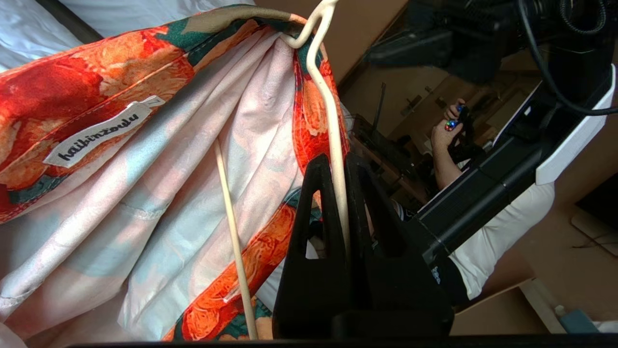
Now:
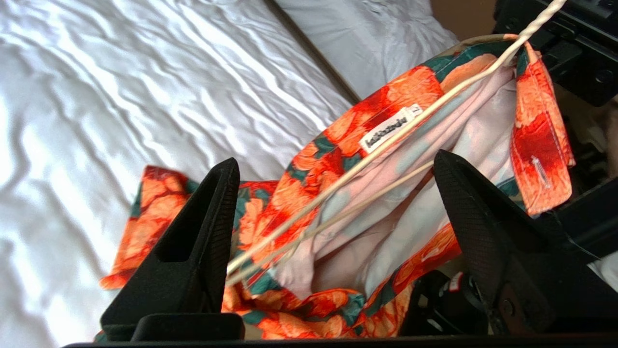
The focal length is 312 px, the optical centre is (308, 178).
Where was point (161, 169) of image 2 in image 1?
out of view
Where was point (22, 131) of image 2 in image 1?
out of view
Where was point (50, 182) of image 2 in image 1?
out of view
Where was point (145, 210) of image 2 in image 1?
out of view
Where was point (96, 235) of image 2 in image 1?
out of view
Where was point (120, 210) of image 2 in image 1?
out of view
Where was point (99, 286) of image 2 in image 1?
out of view
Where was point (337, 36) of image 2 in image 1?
hidden
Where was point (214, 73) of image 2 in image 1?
out of view
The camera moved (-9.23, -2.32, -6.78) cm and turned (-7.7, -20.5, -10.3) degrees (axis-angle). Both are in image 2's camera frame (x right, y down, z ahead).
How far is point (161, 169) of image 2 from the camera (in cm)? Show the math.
In image 1: out of view, so can't triangulate
Estimated depth ≈ 42.2 cm
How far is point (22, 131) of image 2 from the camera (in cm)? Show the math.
In image 1: out of view, so can't triangulate
Estimated depth ≈ 35.8 cm
